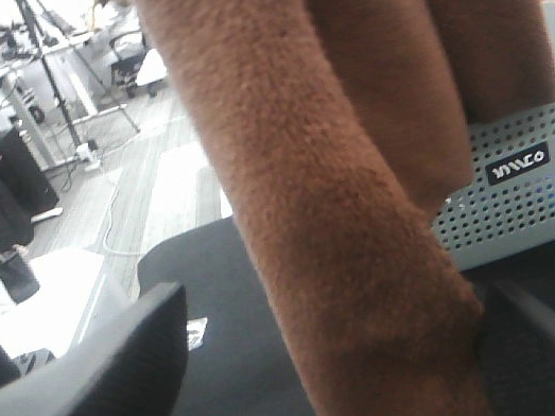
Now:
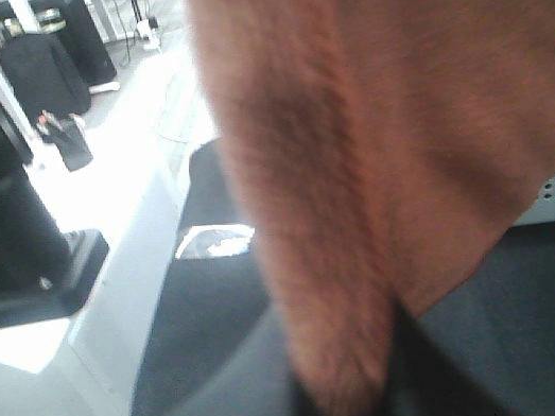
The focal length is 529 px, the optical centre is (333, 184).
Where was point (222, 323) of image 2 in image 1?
out of view
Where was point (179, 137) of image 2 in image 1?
[130, 251]
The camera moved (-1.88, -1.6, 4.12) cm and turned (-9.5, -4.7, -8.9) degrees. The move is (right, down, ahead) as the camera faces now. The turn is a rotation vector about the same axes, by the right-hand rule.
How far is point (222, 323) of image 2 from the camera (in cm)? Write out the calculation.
Match in image 1: out of view, so can't triangulate
Estimated depth ≈ 48.7 cm
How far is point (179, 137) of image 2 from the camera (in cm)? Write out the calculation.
Match in image 1: (130, 251)
Lens distortion: small
With the camera's turn undone = (130, 251) rotated by (9.5, 4.7, 8.9) degrees = (178, 135)
Shift in y = 135 − 137 = -2 px, too small to triangulate
Estimated depth ≈ 257.4 cm
